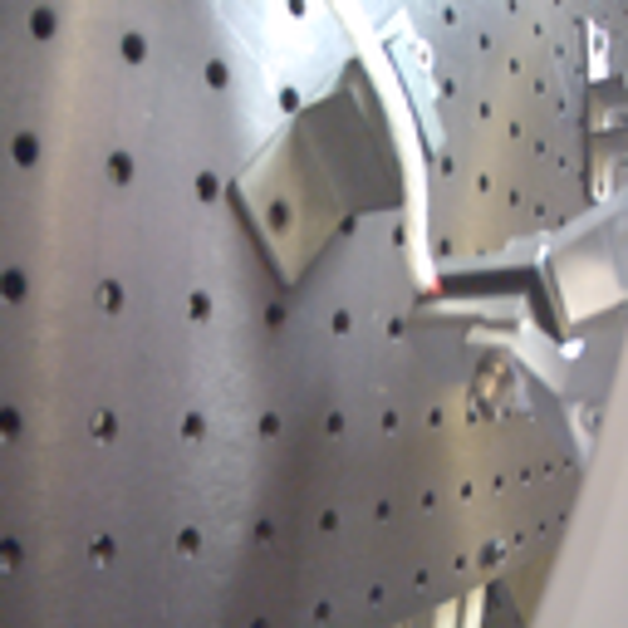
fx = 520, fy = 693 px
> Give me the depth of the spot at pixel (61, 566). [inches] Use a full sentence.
The range from the camera to the spot at pixel (61, 566) is 4.6 in.
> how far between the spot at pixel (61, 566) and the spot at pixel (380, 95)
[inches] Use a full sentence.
The distance separating the spot at pixel (61, 566) and the spot at pixel (380, 95) is roughly 4.9 in.
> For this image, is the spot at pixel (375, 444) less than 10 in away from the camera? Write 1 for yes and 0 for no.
1
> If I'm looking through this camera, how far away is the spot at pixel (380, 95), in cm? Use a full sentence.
From the lens, the spot at pixel (380, 95) is about 13.1 cm away.
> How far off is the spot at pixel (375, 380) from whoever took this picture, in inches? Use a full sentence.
Seen from the camera, the spot at pixel (375, 380) lies at a depth of 7.0 in.
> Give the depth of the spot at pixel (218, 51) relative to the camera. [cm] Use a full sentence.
The z-distance from the camera to the spot at pixel (218, 51) is 13.9 cm.
